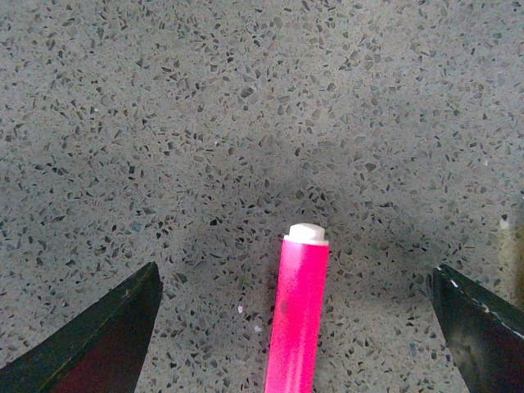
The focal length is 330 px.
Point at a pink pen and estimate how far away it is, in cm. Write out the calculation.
Pixel: (304, 254)
Endpoints: (275, 306), (320, 312)
Size in pixels = sqrt((320 - 275)^2 + (312 - 306)^2) = 45 px
Actual size: about 1.4 cm
Depth = focal length * actual size / size in pixels = 330 * 1.4 / 45 = 10.3 cm
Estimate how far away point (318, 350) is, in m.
0.112
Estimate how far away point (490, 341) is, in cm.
7.5
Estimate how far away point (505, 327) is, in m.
0.070
